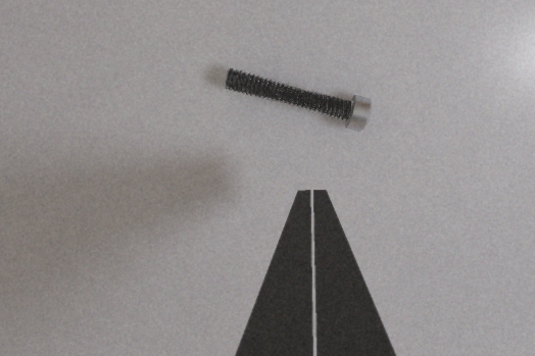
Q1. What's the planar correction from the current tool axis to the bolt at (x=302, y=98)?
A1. 0.1 in left / 1.0 in up

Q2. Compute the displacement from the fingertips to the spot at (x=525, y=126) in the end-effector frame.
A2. 3.2 in right / 0.4 in up / 1.5 in forward

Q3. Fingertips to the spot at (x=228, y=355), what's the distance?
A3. 4.1 in

